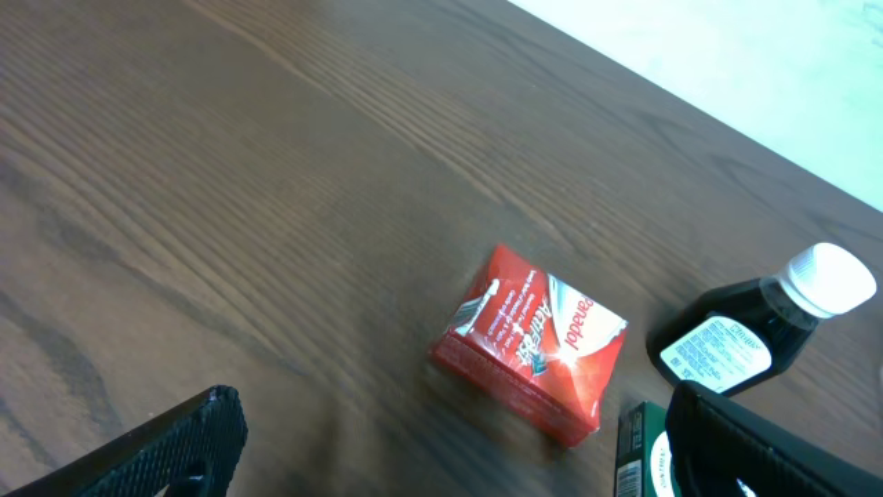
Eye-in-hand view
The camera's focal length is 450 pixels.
Query: If the white cap near column 825, row 280 slid straight away from the gripper, which way would it move across this image, right or left? Format: JSON
Result: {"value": "right"}
Query: Which way should a virtual pan shift the view, left or right, so that the white cap near column 825, row 280 drifts toward the edge? Format: JSON
Result: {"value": "left"}
